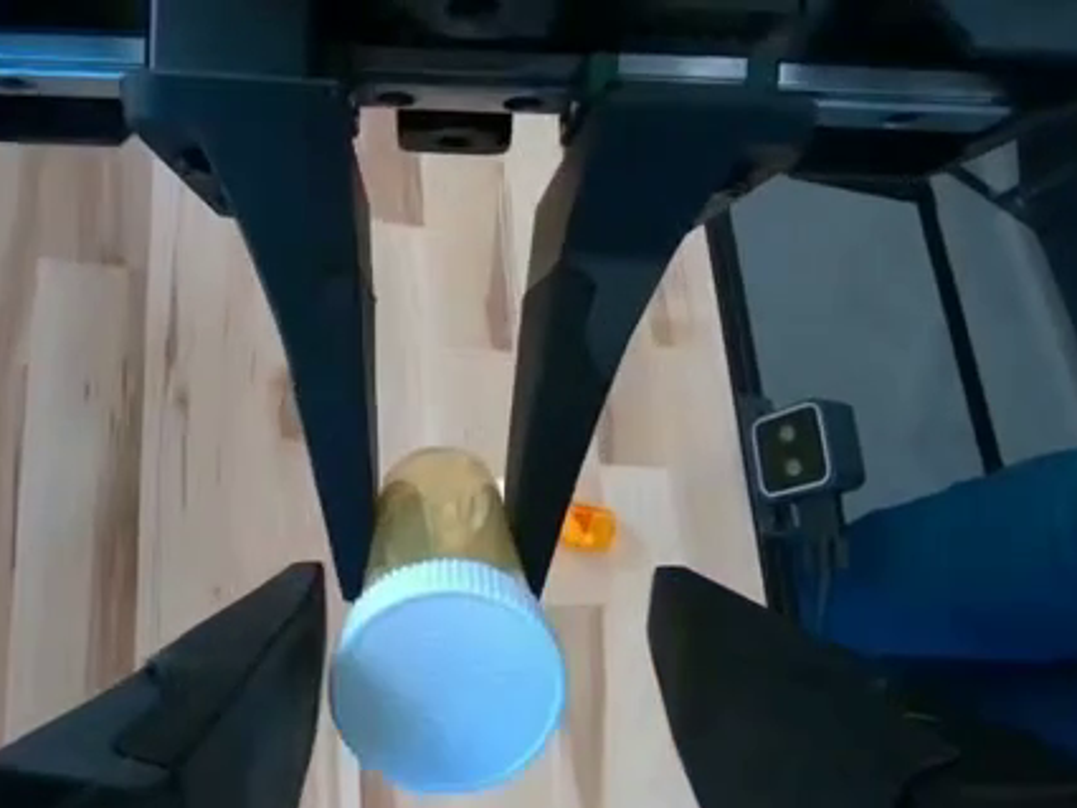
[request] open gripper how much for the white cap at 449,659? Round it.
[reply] 1 in.
